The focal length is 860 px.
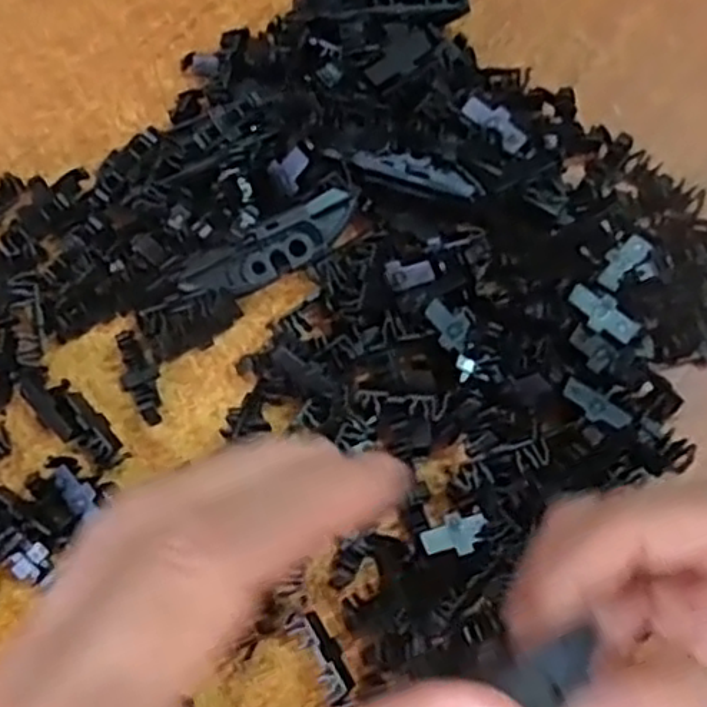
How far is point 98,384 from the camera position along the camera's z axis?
308mm

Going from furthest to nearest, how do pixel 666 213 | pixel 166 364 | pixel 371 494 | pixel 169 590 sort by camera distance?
pixel 666 213 > pixel 166 364 > pixel 371 494 > pixel 169 590

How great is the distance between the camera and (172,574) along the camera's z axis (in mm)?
133

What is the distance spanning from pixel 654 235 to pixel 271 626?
199mm

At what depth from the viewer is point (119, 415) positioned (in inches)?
11.94

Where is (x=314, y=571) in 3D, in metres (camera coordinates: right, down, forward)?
(-0.013, 0.073, 0.289)

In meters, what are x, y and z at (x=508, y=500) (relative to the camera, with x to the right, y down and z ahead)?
(0.051, 0.048, 0.288)

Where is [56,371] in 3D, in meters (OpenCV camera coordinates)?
(-0.107, 0.006, 0.306)

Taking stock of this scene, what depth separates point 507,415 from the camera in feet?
1.028

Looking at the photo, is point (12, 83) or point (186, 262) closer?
point (186, 262)

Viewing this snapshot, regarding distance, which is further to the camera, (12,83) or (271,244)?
(12,83)

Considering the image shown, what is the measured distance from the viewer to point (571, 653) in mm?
204

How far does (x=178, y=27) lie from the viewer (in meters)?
0.370

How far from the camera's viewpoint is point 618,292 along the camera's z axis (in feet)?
1.036

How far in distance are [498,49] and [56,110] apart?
19.1 centimetres

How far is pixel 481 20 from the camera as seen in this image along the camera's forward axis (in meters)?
0.385

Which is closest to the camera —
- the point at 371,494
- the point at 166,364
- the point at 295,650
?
the point at 371,494

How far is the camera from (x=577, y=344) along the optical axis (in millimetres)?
305

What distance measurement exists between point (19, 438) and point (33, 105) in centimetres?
14.3

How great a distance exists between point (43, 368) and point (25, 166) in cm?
8.8

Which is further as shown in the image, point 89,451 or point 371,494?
point 89,451

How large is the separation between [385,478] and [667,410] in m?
0.188
